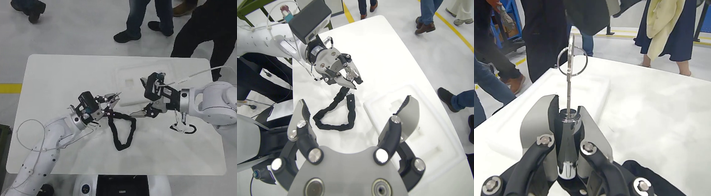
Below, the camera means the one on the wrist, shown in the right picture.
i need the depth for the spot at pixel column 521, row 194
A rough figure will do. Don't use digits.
fifty-seven millimetres
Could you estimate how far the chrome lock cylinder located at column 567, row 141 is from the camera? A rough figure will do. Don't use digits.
one hundred three millimetres
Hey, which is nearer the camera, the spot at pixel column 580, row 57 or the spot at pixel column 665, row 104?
the spot at pixel column 665, row 104
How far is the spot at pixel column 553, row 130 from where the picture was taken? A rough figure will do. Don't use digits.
ninety-four millimetres
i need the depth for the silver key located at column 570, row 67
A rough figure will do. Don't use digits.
one hundred four millimetres
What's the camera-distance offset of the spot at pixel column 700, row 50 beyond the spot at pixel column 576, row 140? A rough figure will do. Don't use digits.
two thousand three hundred forty millimetres
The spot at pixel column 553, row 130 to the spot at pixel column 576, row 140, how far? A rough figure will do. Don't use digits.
nineteen millimetres
